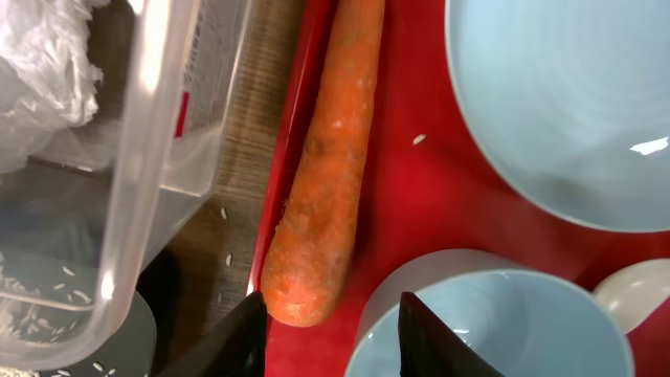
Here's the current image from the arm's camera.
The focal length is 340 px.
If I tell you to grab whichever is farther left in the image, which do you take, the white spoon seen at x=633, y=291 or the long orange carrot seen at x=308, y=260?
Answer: The long orange carrot.
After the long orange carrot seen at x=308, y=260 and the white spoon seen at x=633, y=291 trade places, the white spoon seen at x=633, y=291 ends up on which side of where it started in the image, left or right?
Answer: Left.
